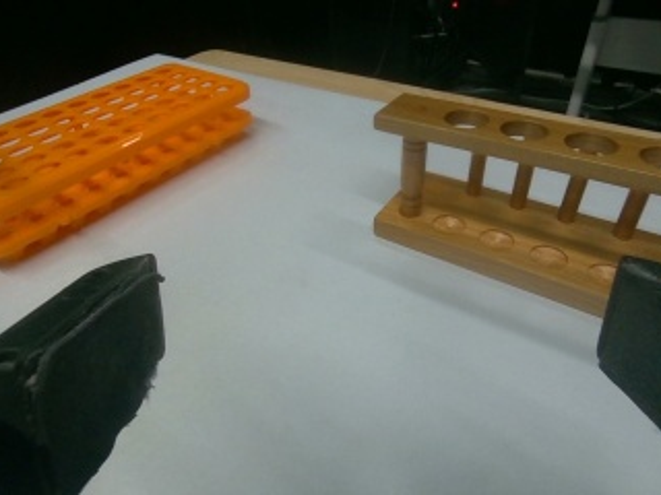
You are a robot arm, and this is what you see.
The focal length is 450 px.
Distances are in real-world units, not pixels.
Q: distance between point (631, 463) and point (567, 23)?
83.7 inches.
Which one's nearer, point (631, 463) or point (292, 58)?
Point (631, 463).
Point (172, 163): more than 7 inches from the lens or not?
Yep.
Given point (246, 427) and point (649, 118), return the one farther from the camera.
Point (649, 118).
